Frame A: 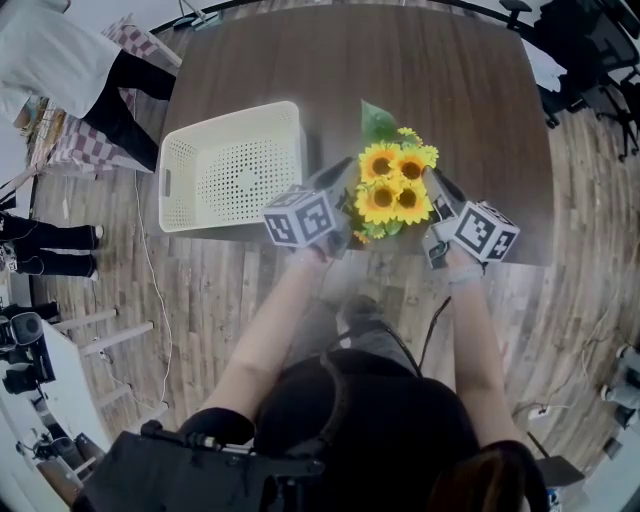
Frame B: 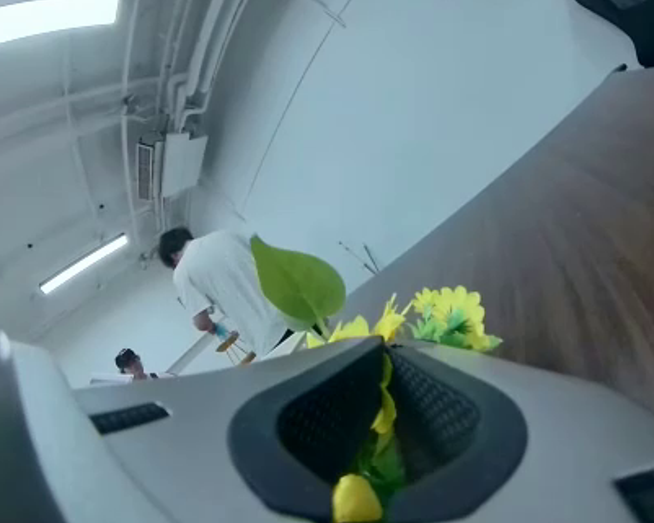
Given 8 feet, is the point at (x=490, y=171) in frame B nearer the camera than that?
Yes
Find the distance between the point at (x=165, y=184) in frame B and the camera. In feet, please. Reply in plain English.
The point at (x=165, y=184) in frame B is at a depth of 8.5 feet.
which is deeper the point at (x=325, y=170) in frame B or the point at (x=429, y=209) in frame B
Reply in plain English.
Of the two, the point at (x=325, y=170) in frame B and the point at (x=429, y=209) in frame B, the farther is the point at (x=325, y=170) in frame B.
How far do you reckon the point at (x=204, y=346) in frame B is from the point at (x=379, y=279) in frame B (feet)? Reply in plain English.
As the crow flies, the point at (x=204, y=346) in frame B to the point at (x=379, y=279) in frame B is 13.3 feet.
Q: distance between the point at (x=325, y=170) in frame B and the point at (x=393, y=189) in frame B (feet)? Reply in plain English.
A string stretched from the point at (x=325, y=170) in frame B to the point at (x=393, y=189) in frame B would measure 2.2 feet.
